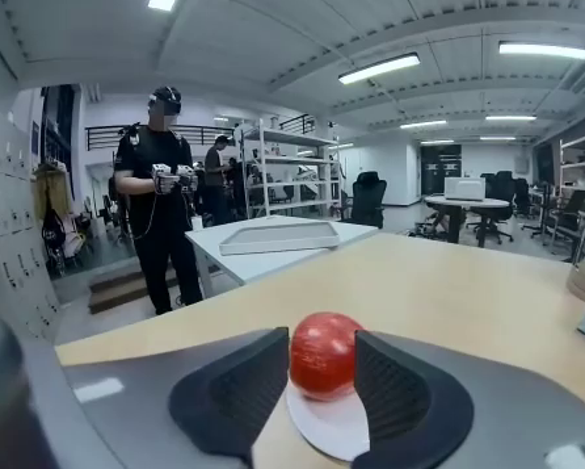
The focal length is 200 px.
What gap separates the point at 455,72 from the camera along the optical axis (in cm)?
208.5

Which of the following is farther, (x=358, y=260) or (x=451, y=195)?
(x=451, y=195)

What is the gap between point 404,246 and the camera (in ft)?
1.80

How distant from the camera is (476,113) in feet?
10.61

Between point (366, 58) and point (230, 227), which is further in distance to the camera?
point (366, 58)

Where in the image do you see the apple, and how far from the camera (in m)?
(323,348), 0.138 m

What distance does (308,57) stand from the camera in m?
2.35

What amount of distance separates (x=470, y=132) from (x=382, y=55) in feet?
12.91

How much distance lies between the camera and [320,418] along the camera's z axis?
134 millimetres

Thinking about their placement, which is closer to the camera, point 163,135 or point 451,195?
point 163,135

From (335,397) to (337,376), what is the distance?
27 mm

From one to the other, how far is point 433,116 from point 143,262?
254.05 inches

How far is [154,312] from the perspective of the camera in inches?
66.59

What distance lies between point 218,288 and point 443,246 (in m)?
2.13

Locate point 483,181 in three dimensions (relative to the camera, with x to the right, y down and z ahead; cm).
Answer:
(200.1, -57.5, 149.9)

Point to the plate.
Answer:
(331, 428)

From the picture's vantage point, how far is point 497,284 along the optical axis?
0.854ft

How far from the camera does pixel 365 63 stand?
2.38 m

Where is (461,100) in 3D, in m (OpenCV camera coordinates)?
(3.621, -3.043, 2.946)
